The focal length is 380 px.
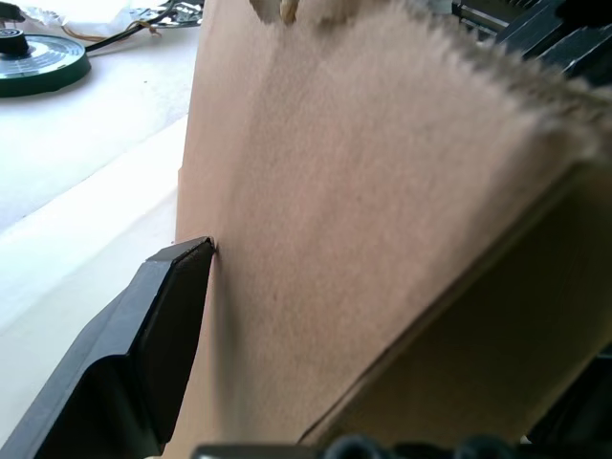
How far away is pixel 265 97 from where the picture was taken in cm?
7.9

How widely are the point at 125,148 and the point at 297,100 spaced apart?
0.787 ft

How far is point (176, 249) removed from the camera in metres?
0.09

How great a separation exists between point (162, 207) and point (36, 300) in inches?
3.18

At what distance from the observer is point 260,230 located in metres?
0.07

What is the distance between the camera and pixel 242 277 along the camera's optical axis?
0.269ft

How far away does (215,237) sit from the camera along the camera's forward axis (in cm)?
10.4

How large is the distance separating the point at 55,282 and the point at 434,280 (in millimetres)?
190

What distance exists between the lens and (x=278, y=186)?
0.07 m

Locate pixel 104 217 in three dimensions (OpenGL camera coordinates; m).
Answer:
(-0.114, 0.008, -0.213)

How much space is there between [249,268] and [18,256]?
6.74 inches

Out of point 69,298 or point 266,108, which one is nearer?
point 266,108

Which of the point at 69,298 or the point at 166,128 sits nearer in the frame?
the point at 69,298

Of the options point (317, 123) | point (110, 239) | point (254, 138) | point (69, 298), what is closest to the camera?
point (317, 123)

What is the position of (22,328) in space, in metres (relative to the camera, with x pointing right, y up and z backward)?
(-0.120, -0.042, -0.159)

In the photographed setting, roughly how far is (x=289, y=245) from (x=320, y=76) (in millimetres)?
29

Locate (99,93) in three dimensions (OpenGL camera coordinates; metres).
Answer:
(-0.179, 0.120, -0.326)

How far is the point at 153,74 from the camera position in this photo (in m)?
0.36

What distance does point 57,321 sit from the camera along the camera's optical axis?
16.3 cm

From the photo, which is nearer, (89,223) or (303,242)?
(303,242)

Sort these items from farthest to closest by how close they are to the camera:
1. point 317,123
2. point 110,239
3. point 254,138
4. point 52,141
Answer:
1. point 52,141
2. point 110,239
3. point 254,138
4. point 317,123

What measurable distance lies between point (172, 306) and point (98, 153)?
23.3 cm

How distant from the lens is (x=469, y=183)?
1.76 inches
